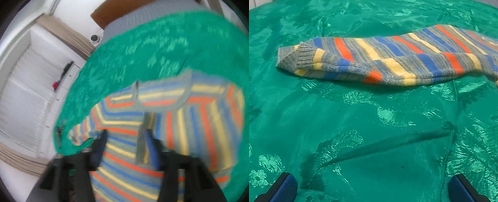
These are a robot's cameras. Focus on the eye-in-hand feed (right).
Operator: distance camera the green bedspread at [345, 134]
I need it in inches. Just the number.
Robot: 4.5
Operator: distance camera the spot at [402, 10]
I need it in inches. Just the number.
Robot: 14.3
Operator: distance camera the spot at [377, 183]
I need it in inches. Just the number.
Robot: 3.5
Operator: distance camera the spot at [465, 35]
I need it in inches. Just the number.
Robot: 10.2
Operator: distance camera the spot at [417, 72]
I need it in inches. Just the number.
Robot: 6.2
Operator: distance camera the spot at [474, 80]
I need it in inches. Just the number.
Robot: 6.4
